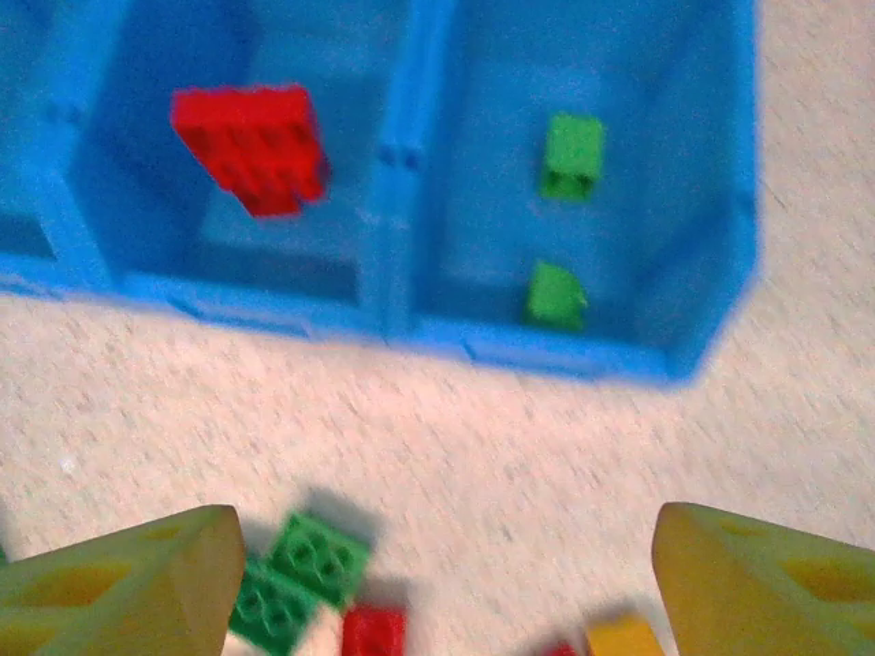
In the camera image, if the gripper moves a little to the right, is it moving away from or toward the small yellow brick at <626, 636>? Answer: toward
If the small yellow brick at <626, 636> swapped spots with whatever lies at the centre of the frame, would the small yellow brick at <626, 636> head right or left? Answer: left
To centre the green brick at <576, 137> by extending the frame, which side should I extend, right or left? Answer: right
